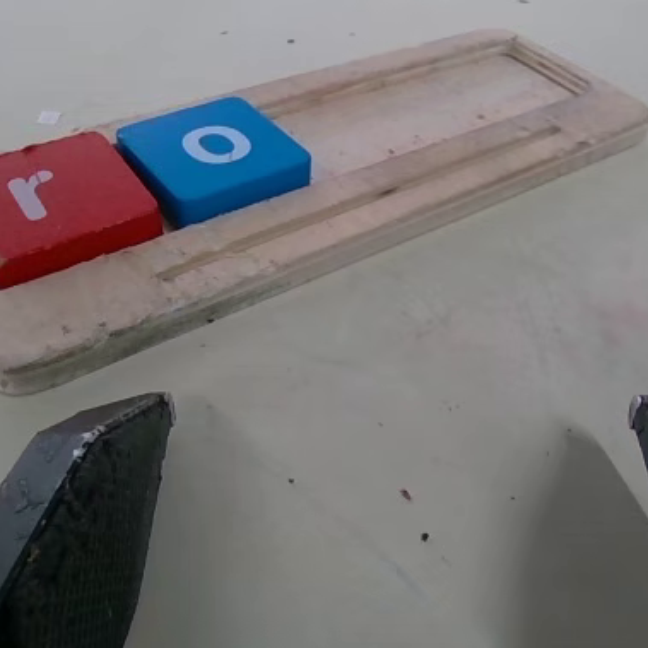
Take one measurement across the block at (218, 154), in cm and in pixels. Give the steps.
True span ≈ 3.3 cm
Edge pixels: (144, 180), (284, 133)
Span in pixels = √((284 − 144)² + (180 − 133)²) = 148 px
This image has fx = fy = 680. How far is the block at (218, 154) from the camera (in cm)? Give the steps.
Depth = focal length × true span ÷ span in pixels = 680 × 3.3 ÷ 148 = 15.2 cm
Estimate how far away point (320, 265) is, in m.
0.13
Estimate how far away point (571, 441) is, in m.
0.11
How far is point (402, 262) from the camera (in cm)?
13.8
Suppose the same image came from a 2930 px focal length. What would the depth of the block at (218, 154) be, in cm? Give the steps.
Depth = focal length × true span ÷ span in pixels = 2930 × 3.3 ÷ 148 = 65.3 cm
